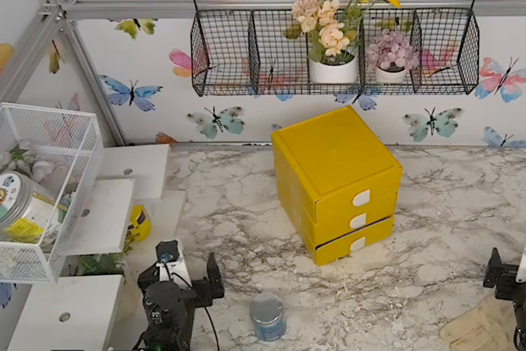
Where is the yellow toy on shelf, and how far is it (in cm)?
(139, 220), 99.4 cm
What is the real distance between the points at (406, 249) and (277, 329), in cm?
34.1
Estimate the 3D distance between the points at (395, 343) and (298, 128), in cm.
46.3
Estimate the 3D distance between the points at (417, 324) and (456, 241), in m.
0.23
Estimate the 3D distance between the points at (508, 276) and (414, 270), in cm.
21.9
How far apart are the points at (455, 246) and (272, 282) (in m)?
0.41
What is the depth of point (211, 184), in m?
1.16
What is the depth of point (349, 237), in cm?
97.8
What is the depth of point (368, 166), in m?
0.90
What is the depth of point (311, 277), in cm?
100.7
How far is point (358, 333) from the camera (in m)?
0.92
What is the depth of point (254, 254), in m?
1.04
